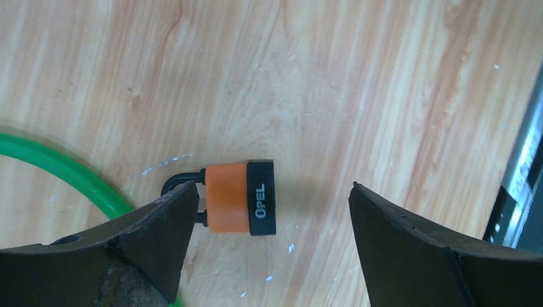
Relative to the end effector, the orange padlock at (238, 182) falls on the left.
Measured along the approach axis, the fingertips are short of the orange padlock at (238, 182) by 1.1 cm.
